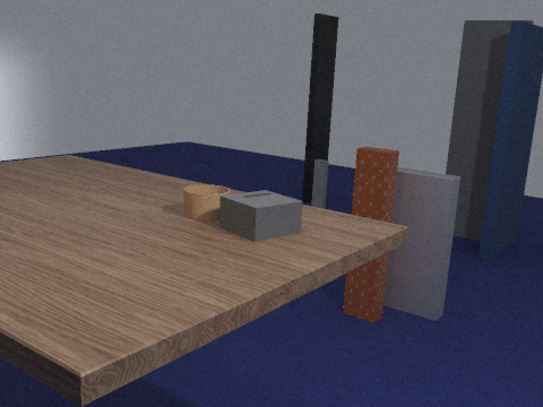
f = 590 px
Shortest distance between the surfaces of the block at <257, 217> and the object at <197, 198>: 3.2 centimeters
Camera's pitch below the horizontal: 13°
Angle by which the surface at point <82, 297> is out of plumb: 90°
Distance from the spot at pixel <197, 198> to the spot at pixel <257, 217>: 13.6 centimeters
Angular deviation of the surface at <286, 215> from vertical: 0°
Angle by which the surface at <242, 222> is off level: 90°
